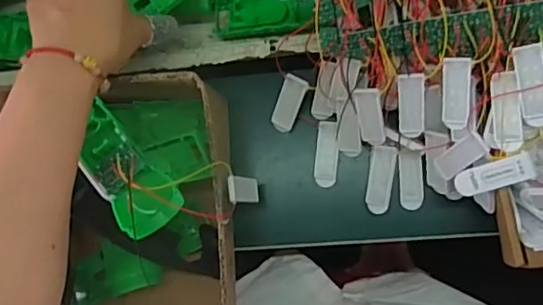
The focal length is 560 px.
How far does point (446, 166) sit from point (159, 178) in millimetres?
228

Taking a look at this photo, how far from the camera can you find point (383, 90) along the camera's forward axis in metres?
0.45

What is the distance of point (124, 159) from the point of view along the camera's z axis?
0.42 m

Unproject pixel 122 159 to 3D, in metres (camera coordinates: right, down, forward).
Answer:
(-0.112, 0.005, 0.419)

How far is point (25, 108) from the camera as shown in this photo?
0.33 meters

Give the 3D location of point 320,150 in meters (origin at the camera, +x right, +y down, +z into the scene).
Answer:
(0.044, -0.002, 0.500)

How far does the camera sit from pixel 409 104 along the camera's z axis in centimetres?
44.2

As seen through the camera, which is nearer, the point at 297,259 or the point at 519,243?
the point at 519,243

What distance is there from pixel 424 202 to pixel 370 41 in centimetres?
15.3

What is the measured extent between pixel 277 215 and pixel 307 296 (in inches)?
3.36

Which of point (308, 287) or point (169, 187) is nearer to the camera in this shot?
point (169, 187)

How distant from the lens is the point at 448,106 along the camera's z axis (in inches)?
16.85

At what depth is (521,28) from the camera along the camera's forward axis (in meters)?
0.39

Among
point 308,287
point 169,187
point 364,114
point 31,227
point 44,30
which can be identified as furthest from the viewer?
point 308,287

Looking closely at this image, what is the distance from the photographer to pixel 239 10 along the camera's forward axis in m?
0.49

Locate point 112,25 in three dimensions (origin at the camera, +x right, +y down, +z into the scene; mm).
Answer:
(-107, -85, 375)

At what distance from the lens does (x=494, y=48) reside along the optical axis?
406 mm

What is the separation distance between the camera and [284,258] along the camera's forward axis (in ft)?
1.86

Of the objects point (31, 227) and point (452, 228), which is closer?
point (31, 227)

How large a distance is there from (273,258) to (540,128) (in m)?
0.29

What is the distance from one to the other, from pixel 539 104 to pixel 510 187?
6.8 centimetres

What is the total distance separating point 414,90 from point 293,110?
109 mm

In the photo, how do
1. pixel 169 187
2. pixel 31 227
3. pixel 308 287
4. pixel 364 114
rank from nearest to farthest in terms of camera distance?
1. pixel 31 227
2. pixel 169 187
3. pixel 364 114
4. pixel 308 287
